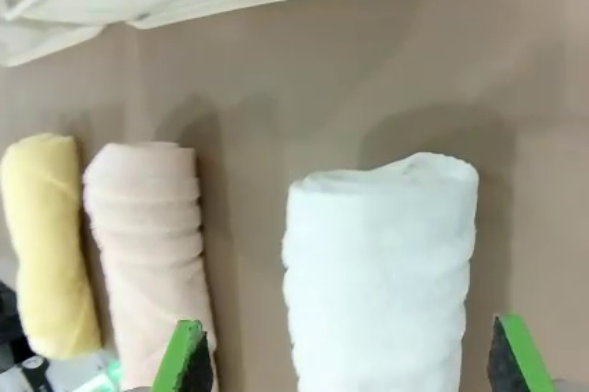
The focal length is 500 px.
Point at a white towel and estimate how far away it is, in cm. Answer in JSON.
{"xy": [380, 306], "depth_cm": 20.7}
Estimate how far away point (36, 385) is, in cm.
64.5
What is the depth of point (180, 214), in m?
0.311
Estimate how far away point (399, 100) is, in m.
0.254
